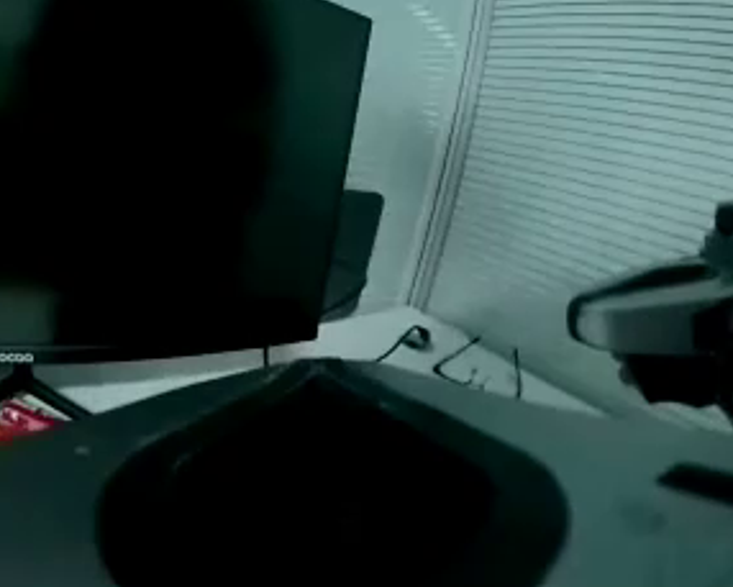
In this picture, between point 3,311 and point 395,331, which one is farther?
point 395,331

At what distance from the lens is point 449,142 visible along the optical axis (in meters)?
0.791

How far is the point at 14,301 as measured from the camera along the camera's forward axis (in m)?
0.235

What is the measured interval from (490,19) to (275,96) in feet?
2.169

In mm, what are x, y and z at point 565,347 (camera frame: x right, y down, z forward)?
(371, 114, 732)

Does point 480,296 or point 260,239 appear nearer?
point 260,239

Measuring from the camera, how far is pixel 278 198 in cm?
35.0

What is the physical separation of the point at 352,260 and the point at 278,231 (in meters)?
0.312

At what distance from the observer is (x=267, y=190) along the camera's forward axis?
34.0 cm

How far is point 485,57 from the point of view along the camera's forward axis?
0.718m

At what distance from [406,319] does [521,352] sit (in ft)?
0.789

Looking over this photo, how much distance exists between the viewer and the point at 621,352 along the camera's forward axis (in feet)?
0.612

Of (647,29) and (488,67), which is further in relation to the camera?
(488,67)

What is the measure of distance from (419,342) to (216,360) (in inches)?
14.76

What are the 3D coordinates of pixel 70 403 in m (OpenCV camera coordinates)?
(-0.294, 0.133, 0.343)

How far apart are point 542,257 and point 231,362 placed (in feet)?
1.913

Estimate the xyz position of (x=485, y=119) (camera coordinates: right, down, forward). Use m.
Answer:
(0.263, -0.353, 0.754)

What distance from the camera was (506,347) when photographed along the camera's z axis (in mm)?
811

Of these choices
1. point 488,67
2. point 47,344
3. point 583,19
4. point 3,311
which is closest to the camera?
point 3,311

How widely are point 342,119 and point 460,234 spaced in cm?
54.4

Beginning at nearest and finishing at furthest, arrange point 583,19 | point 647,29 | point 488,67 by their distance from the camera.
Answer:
1. point 647,29
2. point 583,19
3. point 488,67

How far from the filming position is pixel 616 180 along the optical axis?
61.9cm

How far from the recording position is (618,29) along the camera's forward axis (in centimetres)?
53.8
